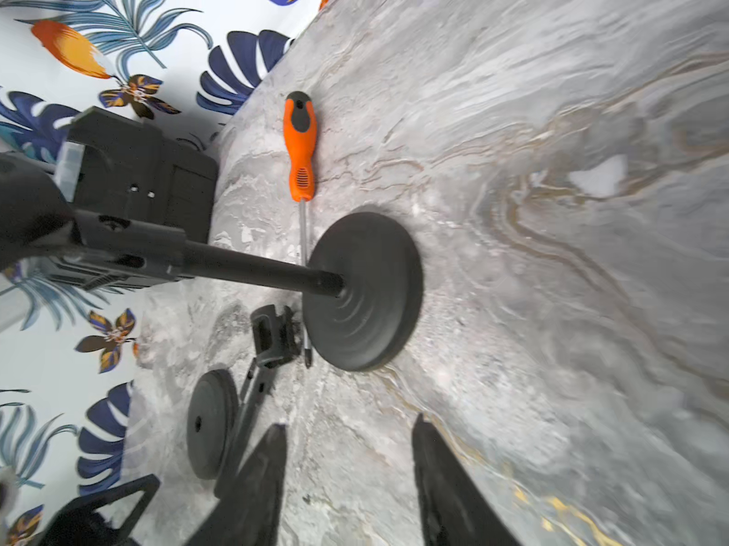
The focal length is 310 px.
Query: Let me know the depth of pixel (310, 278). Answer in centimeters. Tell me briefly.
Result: Relative to the camera, pixel (310, 278) sits at a depth of 20.6 centimetres.
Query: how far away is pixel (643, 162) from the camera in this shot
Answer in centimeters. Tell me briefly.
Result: The z-distance from the camera to pixel (643, 162) is 14.3 centimetres.
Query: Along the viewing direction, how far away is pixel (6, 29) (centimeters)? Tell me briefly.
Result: The camera sees pixel (6, 29) at a depth of 37.7 centimetres.
